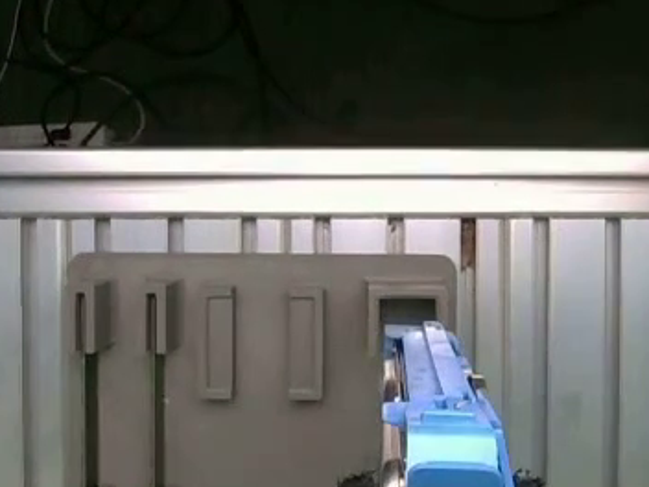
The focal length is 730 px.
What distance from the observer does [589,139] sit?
1.187 metres

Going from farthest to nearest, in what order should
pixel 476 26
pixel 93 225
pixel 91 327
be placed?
pixel 476 26 → pixel 93 225 → pixel 91 327

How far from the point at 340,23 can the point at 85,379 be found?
3.089 feet

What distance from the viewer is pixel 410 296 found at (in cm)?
36.0

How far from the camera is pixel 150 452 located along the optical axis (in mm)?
390

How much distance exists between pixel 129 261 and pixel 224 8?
0.924 m

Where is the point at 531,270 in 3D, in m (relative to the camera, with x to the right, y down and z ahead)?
(0.114, 0.015, 0.391)

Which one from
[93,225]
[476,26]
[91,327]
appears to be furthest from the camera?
[476,26]

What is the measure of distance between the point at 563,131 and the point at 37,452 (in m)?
1.001

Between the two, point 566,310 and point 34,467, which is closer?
point 566,310

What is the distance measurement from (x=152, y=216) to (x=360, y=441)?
0.165 meters

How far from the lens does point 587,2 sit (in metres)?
1.173

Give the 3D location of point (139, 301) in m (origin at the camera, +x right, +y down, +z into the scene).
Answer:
(-0.095, 0.030, 0.387)

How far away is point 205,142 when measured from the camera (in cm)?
124.2

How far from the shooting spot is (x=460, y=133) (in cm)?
120.2

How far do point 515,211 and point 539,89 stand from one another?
871 millimetres

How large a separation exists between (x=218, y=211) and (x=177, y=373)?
89 millimetres

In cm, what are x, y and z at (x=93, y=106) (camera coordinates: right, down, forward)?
(-38.7, -23.2, 125.8)

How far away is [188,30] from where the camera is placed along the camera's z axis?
1.235 metres

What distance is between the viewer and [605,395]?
39.1 cm

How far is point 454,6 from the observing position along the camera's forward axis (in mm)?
1191

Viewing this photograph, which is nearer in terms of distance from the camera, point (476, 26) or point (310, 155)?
point (310, 155)
